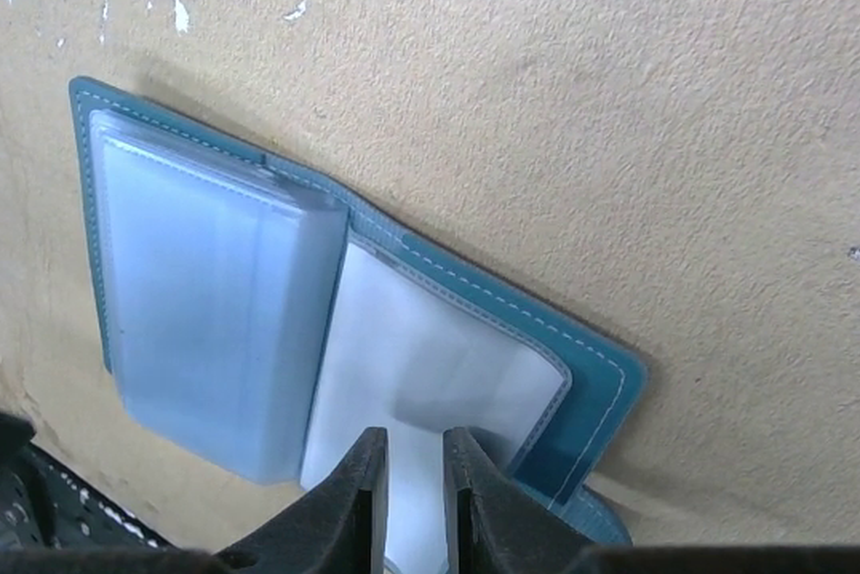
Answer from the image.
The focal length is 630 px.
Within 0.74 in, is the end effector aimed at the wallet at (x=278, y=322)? No
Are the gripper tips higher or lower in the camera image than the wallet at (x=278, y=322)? Lower
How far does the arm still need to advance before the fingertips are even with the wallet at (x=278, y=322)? 1.0 in
